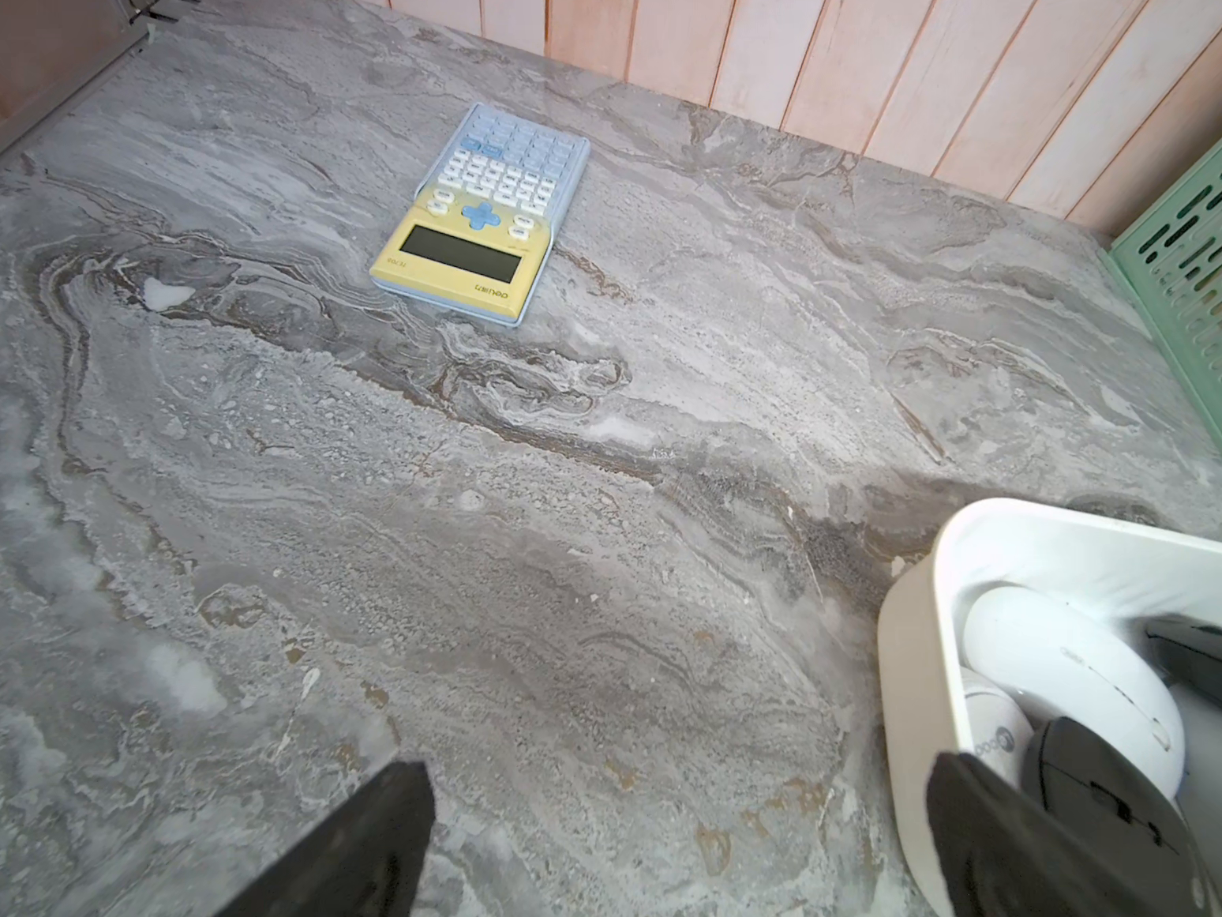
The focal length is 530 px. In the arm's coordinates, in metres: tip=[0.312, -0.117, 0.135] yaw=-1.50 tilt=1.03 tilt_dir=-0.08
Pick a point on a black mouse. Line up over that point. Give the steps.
Black mouse: pixel (1080, 781)
Where the gripper would land: (604, 798)
Error right in the image ~ 0.166 m
Error up in the image ~ 0.003 m
Image right, in the arm's axes = (cos(yaw), sin(yaw)) = (cos(-1.50), sin(-1.50)) = (0.071, -0.997)
Image up, in the arm's axes = (-sin(yaw), cos(yaw)) = (0.997, 0.071)
Move = error right * image right + error up * image up = 0.166 * (0.071, -0.997) + 0.003 * (0.997, 0.071) = (0.015, -0.165) m
Target = tip + move = (0.312, -0.117) + (0.015, -0.165) = (0.327, -0.282) m
Length of the move = sqrt(0.015**2 + (-0.165)**2) = 0.166 m
Already lined up (within 0.02 m)? 0.166 >= 0.02, so no
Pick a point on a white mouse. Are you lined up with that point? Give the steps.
White mouse: pixel (1064, 666)
Where the gripper would land: (604, 798)
Error right in the image ~ 0.206 m
Error up in the image ~ 0.049 m
Image right, in the arm's axes = (cos(yaw), sin(yaw)) = (cos(-1.50), sin(-1.50)) = (0.071, -0.997)
Image up, in the arm's axes = (-sin(yaw), cos(yaw)) = (0.997, 0.071)
Move = error right * image right + error up * image up = 0.206 * (0.071, -0.997) + 0.049 * (0.997, 0.071) = (0.063, -0.202) m
Target = tip + move = (0.312, -0.117) + (0.063, -0.202) = (0.375, -0.319) m
Length of the move = sqrt(0.063**2 + (-0.202)**2) = 0.212 m
Lined up (within 0.02 m)? 0.212 >= 0.02, so no
